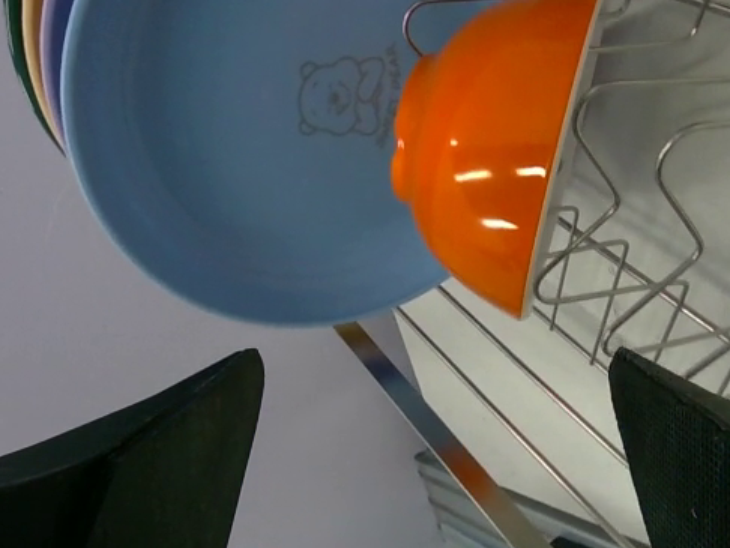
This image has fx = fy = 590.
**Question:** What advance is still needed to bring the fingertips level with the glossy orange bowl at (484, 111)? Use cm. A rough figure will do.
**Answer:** Roughly 6 cm.

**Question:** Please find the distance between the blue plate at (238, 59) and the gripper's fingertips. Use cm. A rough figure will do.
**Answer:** Roughly 13 cm.

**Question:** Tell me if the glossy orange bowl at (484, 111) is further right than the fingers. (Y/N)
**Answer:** Y.

